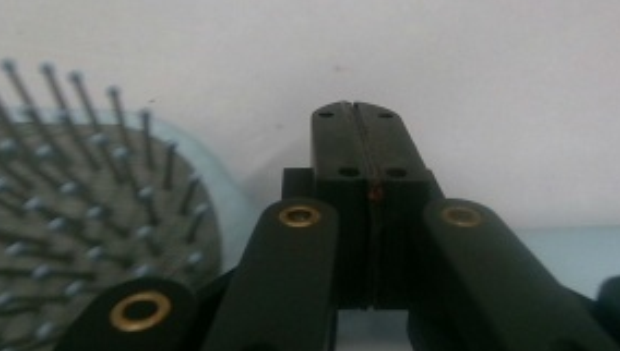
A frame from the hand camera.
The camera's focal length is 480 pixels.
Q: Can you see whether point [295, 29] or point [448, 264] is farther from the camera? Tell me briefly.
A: It would be point [295, 29].
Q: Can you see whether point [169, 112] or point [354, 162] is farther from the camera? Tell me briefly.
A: It would be point [169, 112].
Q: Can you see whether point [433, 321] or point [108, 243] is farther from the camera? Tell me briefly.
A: It would be point [108, 243].
